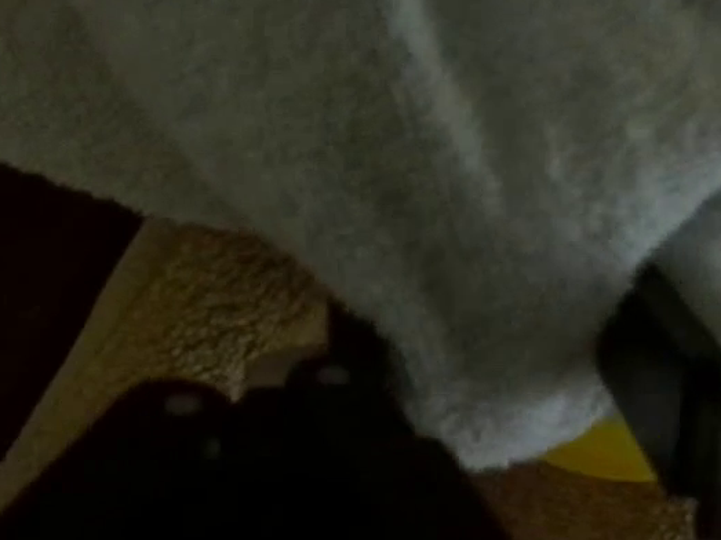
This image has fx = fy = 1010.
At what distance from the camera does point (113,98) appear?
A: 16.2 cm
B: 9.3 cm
A: 16.2 cm
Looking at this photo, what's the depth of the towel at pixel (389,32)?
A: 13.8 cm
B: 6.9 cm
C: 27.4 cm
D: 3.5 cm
A: 13.8 cm
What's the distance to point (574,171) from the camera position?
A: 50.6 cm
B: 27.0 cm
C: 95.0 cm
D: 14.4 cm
D: 14.4 cm
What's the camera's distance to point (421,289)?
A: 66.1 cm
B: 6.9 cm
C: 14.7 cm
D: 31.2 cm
C: 14.7 cm
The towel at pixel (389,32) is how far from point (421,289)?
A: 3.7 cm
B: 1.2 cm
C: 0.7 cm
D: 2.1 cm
A: 3.7 cm
